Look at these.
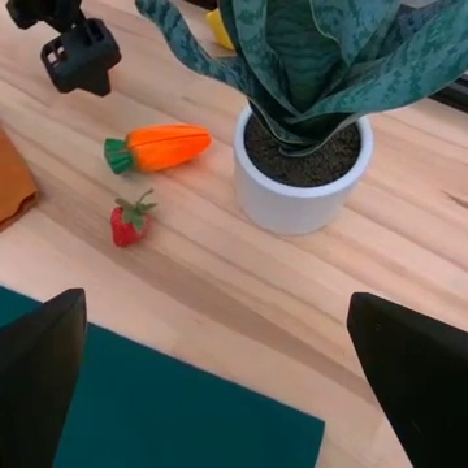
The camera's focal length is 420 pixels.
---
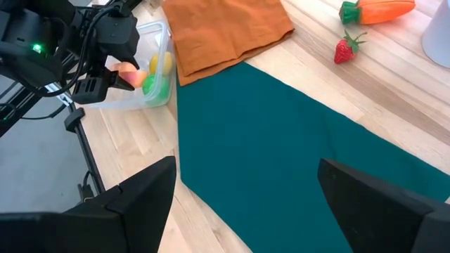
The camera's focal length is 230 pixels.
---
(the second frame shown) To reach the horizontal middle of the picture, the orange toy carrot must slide left.
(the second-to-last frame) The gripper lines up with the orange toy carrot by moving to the left.
